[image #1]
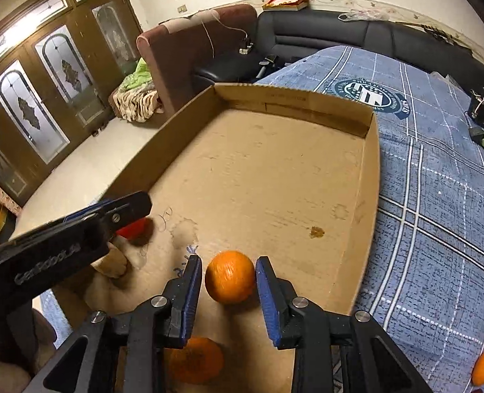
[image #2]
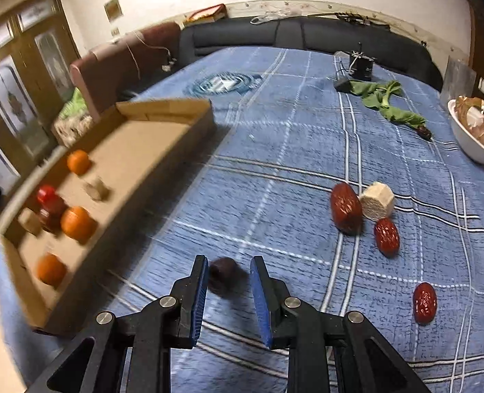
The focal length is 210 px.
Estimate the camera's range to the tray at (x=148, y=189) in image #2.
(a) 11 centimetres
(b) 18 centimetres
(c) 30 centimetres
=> (b)
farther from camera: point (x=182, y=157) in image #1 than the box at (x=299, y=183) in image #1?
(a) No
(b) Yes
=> (b)
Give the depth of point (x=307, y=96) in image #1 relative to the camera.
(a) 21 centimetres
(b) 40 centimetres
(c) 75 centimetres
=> (a)
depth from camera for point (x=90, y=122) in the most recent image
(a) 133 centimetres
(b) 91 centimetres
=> (a)
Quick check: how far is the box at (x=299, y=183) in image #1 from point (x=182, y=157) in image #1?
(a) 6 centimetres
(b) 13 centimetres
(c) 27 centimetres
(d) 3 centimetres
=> (b)
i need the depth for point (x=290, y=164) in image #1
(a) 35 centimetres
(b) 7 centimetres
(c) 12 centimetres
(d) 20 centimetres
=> (d)
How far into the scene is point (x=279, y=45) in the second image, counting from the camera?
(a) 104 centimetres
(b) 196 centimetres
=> (a)
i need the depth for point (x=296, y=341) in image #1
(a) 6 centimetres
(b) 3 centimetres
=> (a)
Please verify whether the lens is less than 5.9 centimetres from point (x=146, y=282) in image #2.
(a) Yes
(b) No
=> (b)
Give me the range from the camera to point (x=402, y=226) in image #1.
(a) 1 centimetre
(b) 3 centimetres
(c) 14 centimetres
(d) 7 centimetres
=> (c)
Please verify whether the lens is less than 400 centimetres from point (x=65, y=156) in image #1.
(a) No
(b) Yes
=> (b)
